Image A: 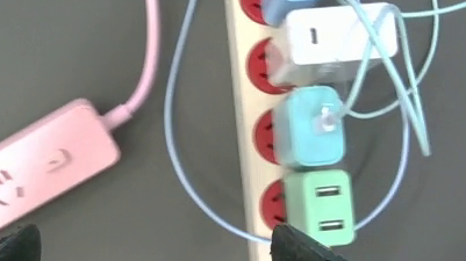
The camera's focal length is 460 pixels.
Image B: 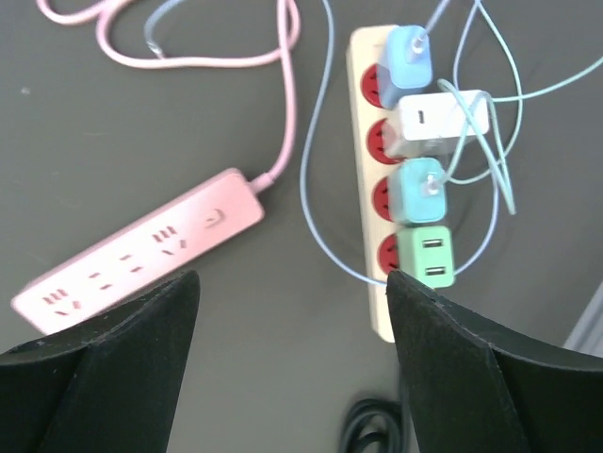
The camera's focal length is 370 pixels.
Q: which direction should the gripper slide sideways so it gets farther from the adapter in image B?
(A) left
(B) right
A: (A)
